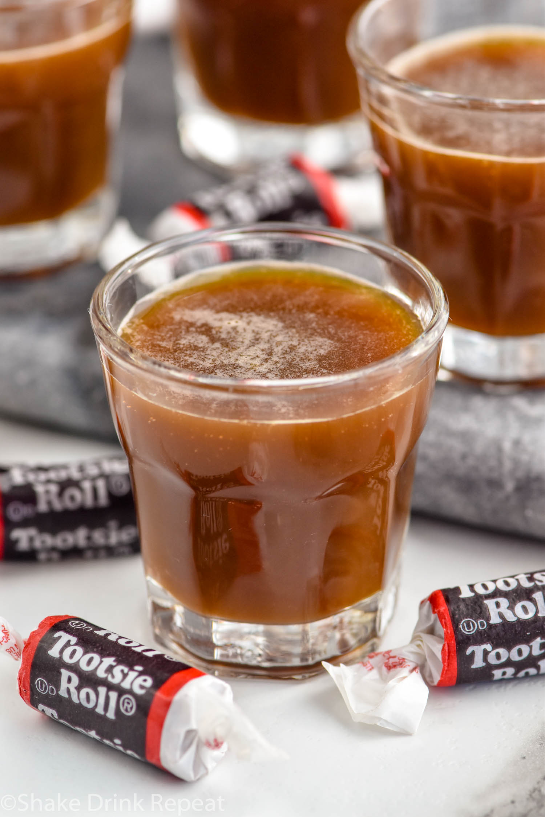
With the gripper opened to 3 centimeters, will the black candy wrapper at (x=100, y=683) fit between the fingers?
Answer:
yes
What gripper opening do I need for the dark brown drink at (x=283, y=468)? Reply in plain English.
Answer:
I'd say 4.4 centimeters.
gripper aperture needed for the clear glass tumbler at (x=270, y=466)? Reply in plain English.
Answer:
Close to 4.3 centimeters.
What length does the glass rim at (x=263, y=383) have? Reply in plain English.
Answer:
I make the glass rim at (x=263, y=383) about 5.2 centimeters.
Length of the thick glass base at (x=268, y=638) (longest side)? Reply in plain English.
Answer:
About 3.5 centimeters.
Looking at this picture, how long is the clear glass tumbler at (x=270, y=466)? Reply in plain English.
Answer:
Best guess, 6.8 centimeters.
